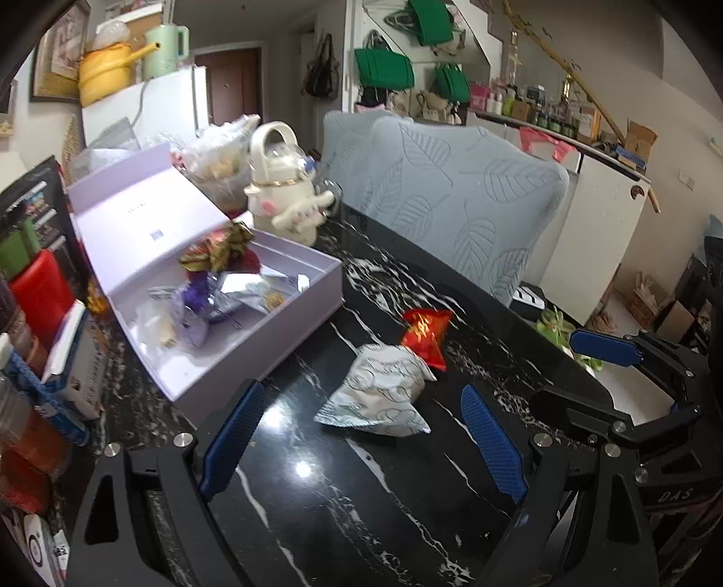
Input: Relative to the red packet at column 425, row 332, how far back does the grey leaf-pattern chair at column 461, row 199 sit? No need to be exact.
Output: 203 millimetres
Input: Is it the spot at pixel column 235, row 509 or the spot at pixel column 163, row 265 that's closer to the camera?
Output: The spot at pixel column 235, row 509
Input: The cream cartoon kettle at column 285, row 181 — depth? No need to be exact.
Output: 324 millimetres
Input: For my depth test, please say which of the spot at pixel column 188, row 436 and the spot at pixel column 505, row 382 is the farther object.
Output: The spot at pixel column 505, row 382
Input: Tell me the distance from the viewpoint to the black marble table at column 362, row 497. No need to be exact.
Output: 172 millimetres
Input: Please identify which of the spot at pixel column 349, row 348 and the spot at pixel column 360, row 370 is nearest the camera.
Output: The spot at pixel column 360, row 370
